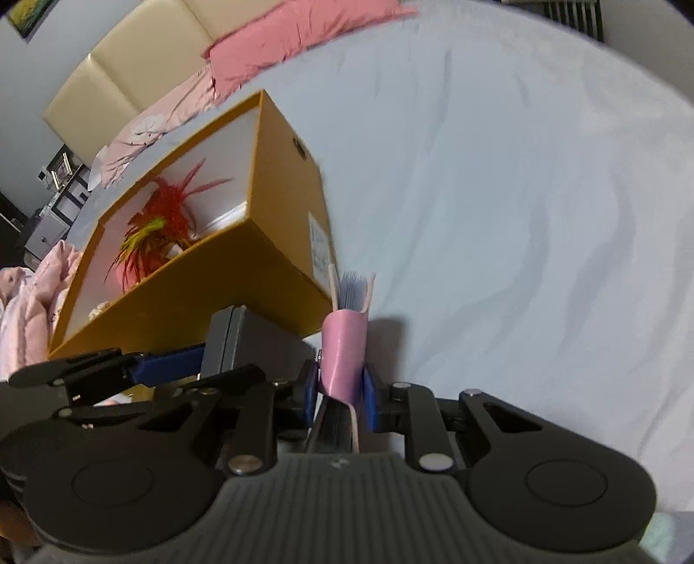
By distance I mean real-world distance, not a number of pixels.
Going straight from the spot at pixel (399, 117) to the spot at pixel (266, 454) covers 40.9 centimetres.
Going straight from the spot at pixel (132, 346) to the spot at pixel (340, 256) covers 19.9 centimetres.
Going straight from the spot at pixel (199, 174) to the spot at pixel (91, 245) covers 18.3 centimetres.
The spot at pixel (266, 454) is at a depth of 6.0 centimetres.
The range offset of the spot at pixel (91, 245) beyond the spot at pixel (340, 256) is 5.7 centimetres.
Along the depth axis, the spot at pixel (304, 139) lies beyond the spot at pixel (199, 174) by 8.5 centimetres.
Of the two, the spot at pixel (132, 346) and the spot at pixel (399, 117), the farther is the spot at pixel (399, 117).
